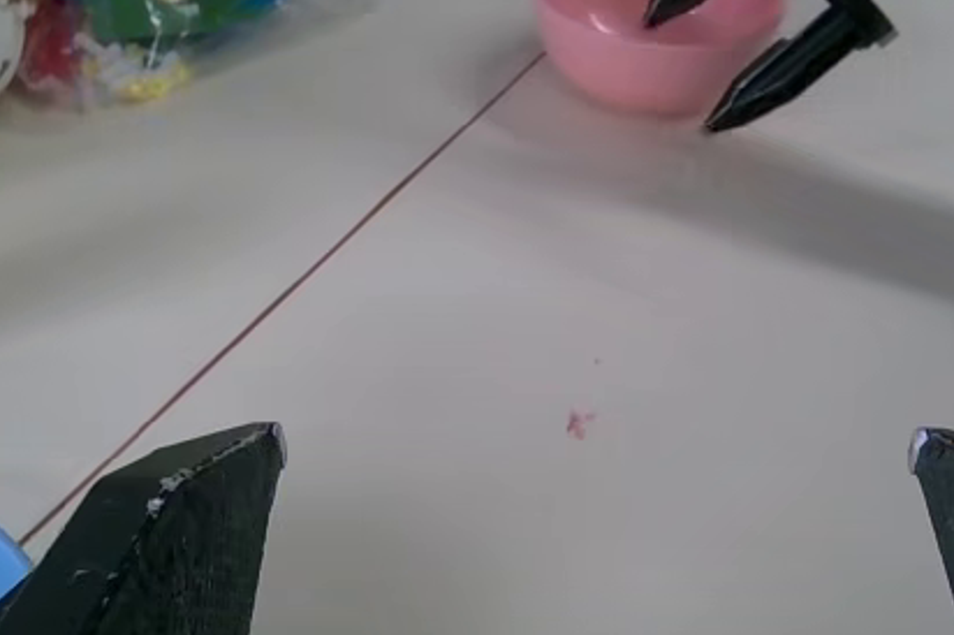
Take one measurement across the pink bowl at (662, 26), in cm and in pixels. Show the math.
Real size: about 10.8 cm
Edge pixels: (540, 26), (776, 26)
Size in pixels = 776 - 540 = 236 px
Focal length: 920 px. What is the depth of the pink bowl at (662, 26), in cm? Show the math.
Depth = focal length * real size / size in pixels = 920 * 10.8 / 236 = 42.1 cm
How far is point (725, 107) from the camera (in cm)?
39.1
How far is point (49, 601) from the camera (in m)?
0.06
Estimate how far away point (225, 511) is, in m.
0.08
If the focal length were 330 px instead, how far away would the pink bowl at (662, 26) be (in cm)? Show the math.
Depth = focal length * real size / size in pixels = 330 * 10.8 / 236 = 15.1 cm
